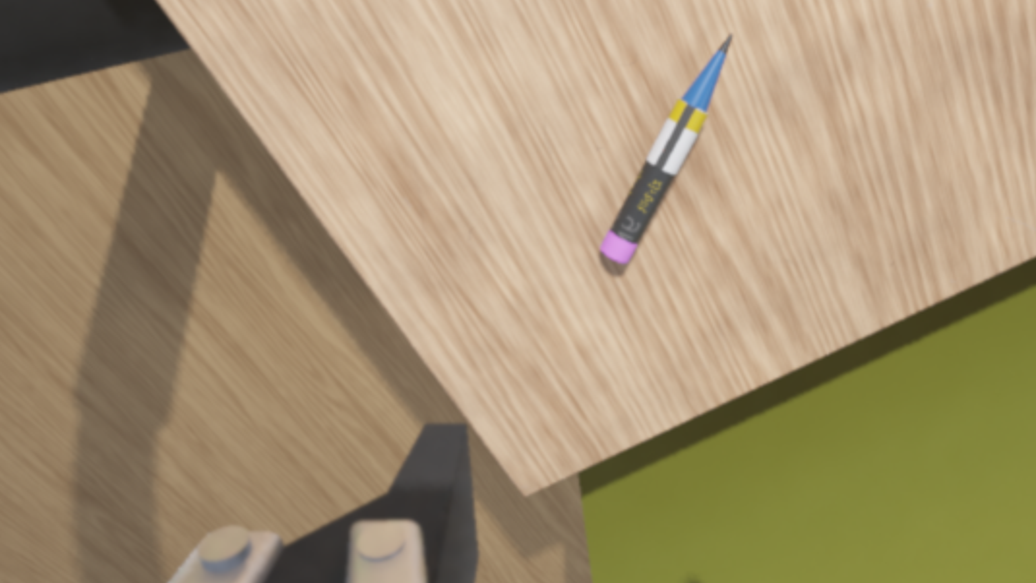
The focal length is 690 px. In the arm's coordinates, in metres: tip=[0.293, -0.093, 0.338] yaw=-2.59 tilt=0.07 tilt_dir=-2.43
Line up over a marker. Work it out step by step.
Marker: at (663, 161)
Where the gripper would land: (591, 114)
Offset right in the image ≈ 0.035 m
Offset up in the image ≈ -0.020 m
Image right, in the arm's axes = (cos(yaw), sin(yaw)) = (cos(-2.59), sin(-2.59)) = (-0.852, -0.524)
Image up, in the arm's axes = (-sin(yaw), cos(yaw)) = (0.524, -0.852)
Move = offset right · image right + offset up · image up = 0.035 · (-0.852, -0.524) + (-0.020) · (0.524, -0.852) = (-0.040, -0.001) m
Goal = tip + move = (0.293, -0.093) + (-0.040, -0.001) = (0.253, -0.094) m
Length of the move = √((-0.040)² + (-0.001)²) = 0.040 m
Lined up before the move (within 0.02 m)? 0.040 ≥ 0.02, so no
